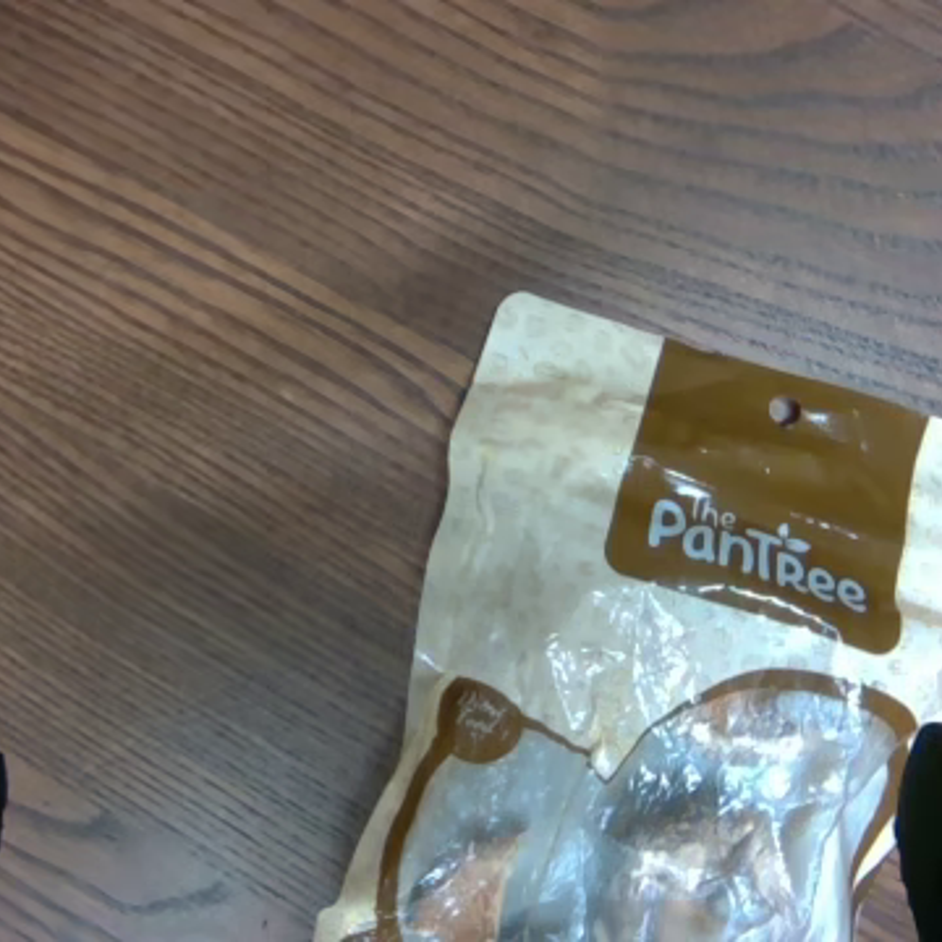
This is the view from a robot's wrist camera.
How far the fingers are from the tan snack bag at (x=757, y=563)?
roughly 0.128 m

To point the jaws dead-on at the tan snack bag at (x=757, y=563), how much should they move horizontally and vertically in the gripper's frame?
0.075 m to the right, then 0.034 m down

